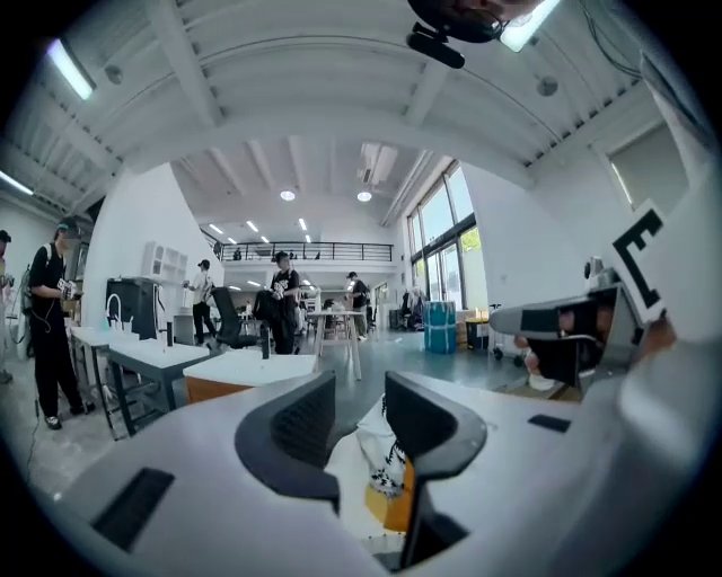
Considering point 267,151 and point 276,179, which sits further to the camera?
point 276,179

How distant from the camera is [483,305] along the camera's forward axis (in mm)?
3196

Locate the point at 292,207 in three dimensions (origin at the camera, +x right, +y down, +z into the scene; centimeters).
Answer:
(-270.2, -332.6, 637.3)

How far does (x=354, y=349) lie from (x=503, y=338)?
1.991 meters

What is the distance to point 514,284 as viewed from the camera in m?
2.161

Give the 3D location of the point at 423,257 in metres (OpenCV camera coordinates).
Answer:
(2.170, -1.052, 5.470)

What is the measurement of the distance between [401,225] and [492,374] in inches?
240.40

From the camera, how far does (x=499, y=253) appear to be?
2432 millimetres

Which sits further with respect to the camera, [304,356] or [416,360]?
[416,360]

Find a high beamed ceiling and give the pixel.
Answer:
[282,101]

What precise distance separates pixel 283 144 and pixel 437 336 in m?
6.879

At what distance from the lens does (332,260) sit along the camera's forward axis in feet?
22.096

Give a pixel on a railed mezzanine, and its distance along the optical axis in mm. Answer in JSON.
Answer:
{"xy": [328, 250], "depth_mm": 6789}

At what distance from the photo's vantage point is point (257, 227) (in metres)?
6.308

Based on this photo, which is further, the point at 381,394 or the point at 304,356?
the point at 381,394

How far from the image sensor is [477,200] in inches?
107.60

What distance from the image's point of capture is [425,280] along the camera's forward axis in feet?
17.794

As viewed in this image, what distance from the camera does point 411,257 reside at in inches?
249.24

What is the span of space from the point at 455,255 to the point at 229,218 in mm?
8396
